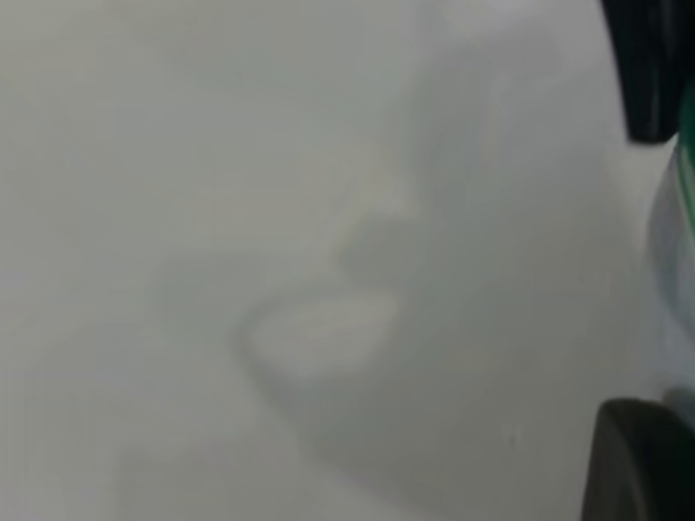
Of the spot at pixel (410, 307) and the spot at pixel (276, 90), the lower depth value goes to the spot at pixel (410, 307).
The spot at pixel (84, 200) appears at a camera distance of three hundred eighteen millimetres.
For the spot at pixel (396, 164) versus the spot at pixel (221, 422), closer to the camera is the spot at pixel (221, 422).
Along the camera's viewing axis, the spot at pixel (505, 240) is two hundred eighty-five millimetres out.
